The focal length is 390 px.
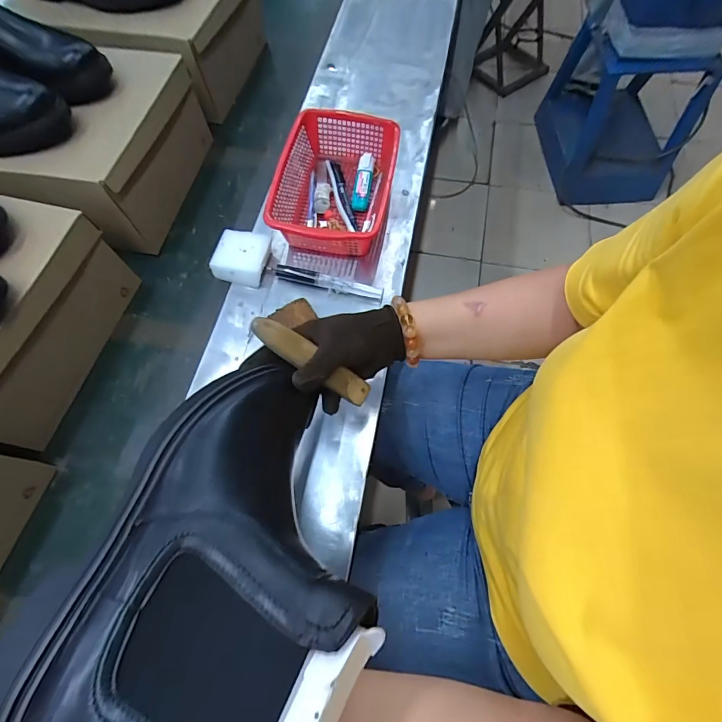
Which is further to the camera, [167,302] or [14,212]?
[167,302]

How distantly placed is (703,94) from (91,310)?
1826 mm

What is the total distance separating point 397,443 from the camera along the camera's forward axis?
50.9 cm

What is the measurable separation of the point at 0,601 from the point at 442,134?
71.18 inches

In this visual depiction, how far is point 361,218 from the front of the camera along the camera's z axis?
56.5 centimetres

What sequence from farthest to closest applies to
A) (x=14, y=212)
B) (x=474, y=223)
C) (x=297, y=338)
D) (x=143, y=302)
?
(x=474, y=223), (x=143, y=302), (x=14, y=212), (x=297, y=338)

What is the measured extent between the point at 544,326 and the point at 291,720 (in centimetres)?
32.9

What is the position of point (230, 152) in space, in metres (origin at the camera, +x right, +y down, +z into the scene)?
(-0.221, -0.354, 0.669)

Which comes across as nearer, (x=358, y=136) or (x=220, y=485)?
(x=220, y=485)

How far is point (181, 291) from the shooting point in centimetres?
56.5

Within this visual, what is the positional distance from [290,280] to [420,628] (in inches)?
16.79

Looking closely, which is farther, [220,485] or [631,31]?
[631,31]

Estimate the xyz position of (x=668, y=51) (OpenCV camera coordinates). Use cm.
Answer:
(94.9, -95.4, 117.5)

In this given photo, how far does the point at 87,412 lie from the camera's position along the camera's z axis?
1.642ft

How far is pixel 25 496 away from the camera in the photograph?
0.439 metres

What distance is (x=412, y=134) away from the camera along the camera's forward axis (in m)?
0.641

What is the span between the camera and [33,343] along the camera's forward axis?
1.520ft

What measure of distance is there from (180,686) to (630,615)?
0.218 meters

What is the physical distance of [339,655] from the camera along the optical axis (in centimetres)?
19.3

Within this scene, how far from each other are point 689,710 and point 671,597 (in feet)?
0.124

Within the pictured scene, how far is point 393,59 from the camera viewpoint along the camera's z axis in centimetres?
72.0

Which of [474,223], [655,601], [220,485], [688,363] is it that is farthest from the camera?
[474,223]

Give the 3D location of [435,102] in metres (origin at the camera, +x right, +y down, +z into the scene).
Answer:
(0.130, -0.447, 0.671)
